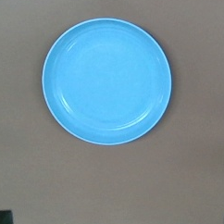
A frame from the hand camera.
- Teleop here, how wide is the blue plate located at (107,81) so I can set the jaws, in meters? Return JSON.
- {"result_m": 0.201}
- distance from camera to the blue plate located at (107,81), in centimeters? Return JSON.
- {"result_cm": 56.6}
